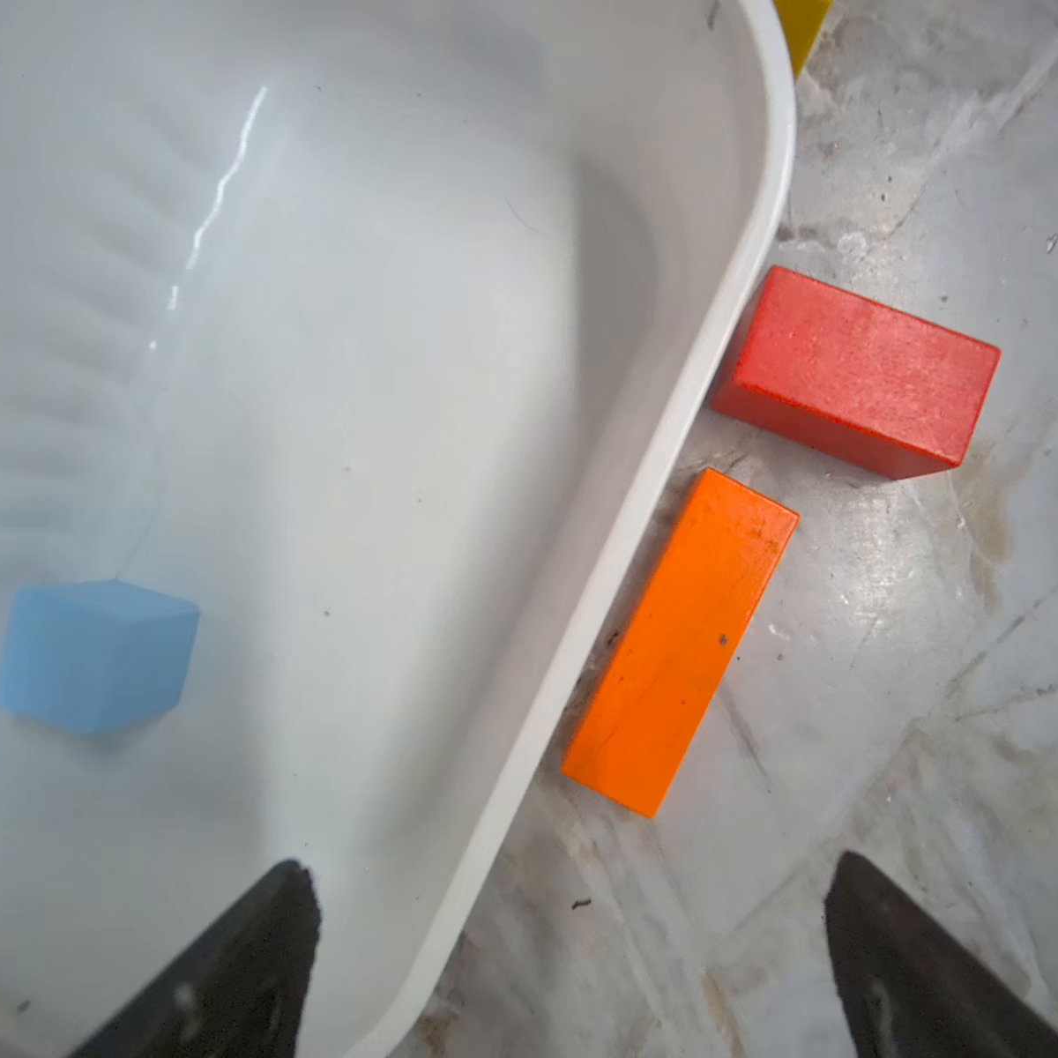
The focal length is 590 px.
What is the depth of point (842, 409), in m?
0.146
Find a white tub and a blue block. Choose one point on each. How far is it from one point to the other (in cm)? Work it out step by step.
White tub: at (284, 299), depth ≈ 17.7 cm
Blue block: at (96, 655), depth ≈ 14.8 cm
Offset in the image plane ≈ 10.0 cm
Depth offset = 17.7 - 14.8 = 2.9 cm
Distance = √(offset in the image plane² + depth offset²) = √(10.0² + 2.9²) = 10.4 cm
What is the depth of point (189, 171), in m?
0.160
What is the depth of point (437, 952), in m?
0.109
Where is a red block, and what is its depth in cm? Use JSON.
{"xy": [860, 380], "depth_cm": 14.6}
